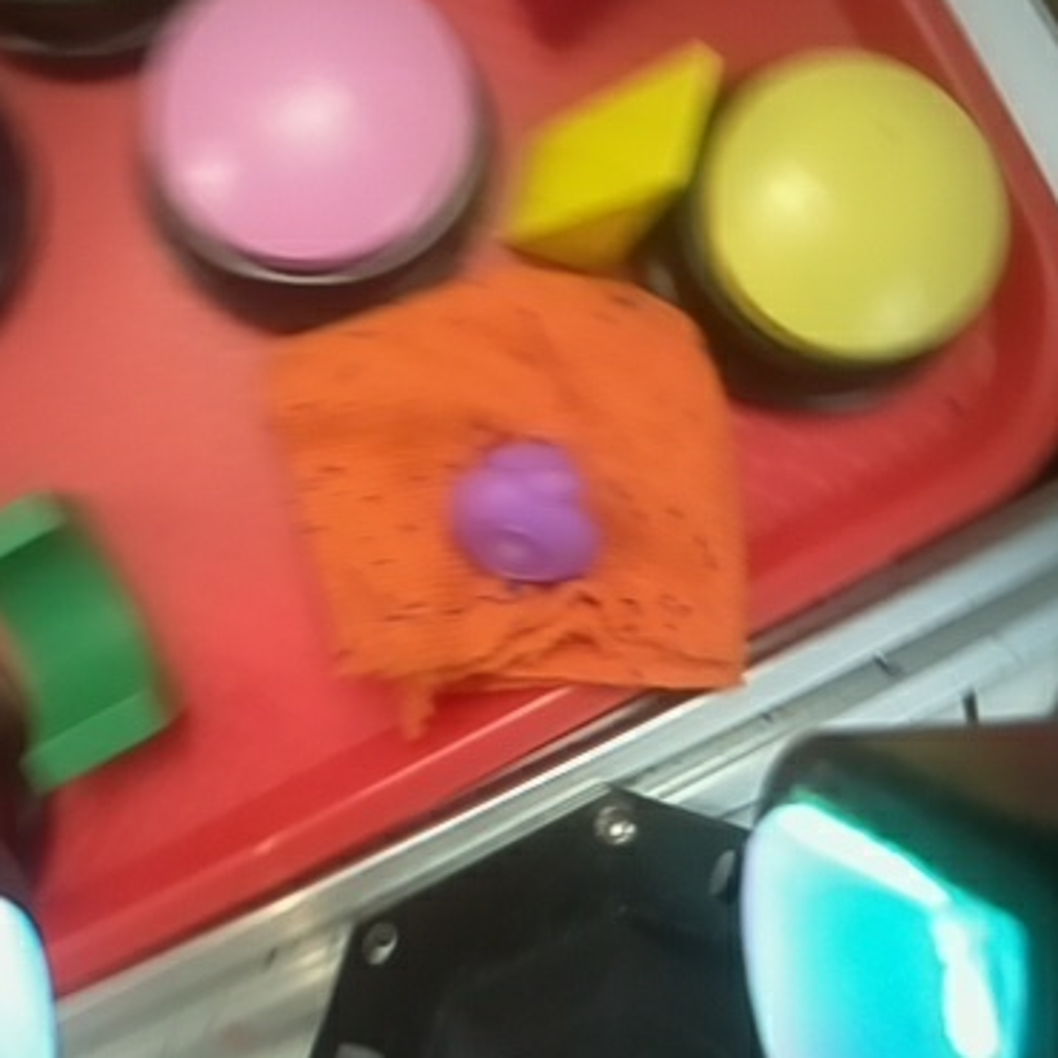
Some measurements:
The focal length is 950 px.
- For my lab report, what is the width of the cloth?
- about 0.098 metres
